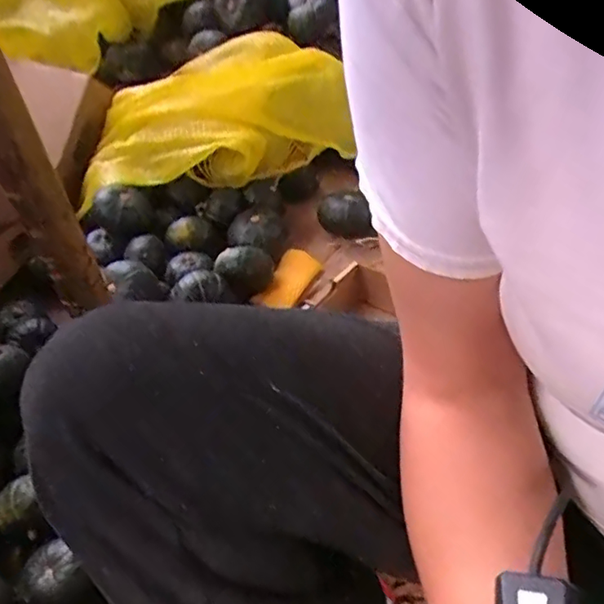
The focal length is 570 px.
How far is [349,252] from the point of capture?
93.5 cm

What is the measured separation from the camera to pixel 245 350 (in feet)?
1.113

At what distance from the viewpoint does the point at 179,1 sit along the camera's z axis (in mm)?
1149

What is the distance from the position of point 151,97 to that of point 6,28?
247 millimetres

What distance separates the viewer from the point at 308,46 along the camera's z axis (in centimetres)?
99.9

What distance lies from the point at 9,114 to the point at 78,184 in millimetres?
620

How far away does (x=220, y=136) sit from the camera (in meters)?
0.927

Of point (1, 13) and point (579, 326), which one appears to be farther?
point (1, 13)

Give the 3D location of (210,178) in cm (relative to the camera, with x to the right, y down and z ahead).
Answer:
(-15.4, -20.9, 95.7)

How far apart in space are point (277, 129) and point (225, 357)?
70.6cm

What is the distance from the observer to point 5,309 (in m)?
0.823

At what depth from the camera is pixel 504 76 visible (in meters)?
0.188

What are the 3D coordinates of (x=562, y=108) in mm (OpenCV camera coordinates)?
(86, -63, 186)

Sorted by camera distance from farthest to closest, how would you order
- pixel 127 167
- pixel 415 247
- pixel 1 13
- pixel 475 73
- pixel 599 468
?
1. pixel 127 167
2. pixel 1 13
3. pixel 599 468
4. pixel 415 247
5. pixel 475 73

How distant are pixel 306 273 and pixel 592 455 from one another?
618 mm

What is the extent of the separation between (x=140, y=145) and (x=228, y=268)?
29.7cm

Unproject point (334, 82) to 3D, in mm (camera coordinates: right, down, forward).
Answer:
(57, -388, 998)

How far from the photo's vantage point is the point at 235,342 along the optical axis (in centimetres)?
33.9

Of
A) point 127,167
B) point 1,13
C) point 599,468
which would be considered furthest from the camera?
point 127,167

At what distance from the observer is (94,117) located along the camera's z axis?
97.9 cm

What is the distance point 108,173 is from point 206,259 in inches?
9.55

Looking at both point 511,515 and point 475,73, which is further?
point 511,515

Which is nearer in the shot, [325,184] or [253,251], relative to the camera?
[253,251]
